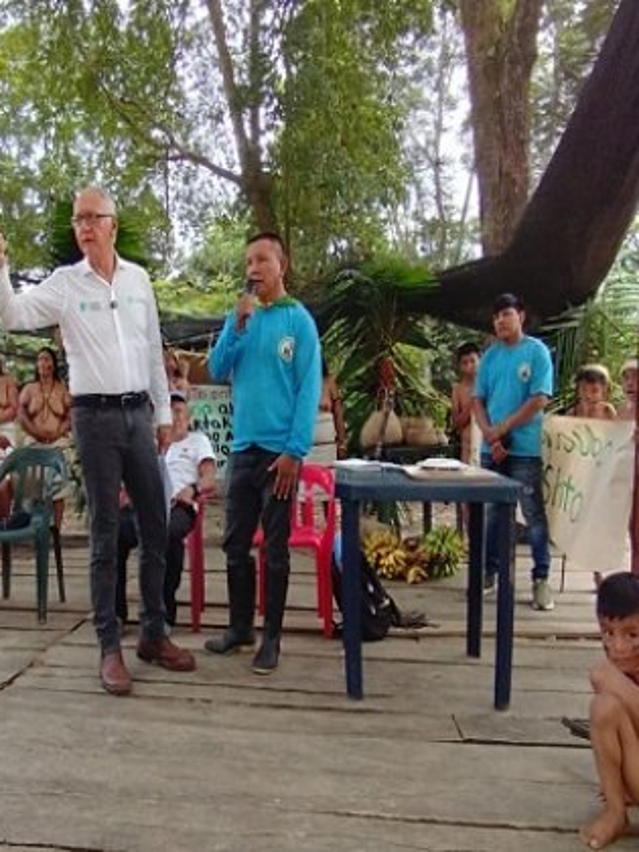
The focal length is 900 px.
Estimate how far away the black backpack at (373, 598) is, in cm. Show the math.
Opposite edges: (334, 559), (384, 638)
Actual span: about 39.4 cm
Span in the image = sqrt((384 - 334)^2 + (638 - 559)^2) = 93 px
Depth = focal length * actual span / span in the image = 900 * 39.4 / 93 = 381.3 cm
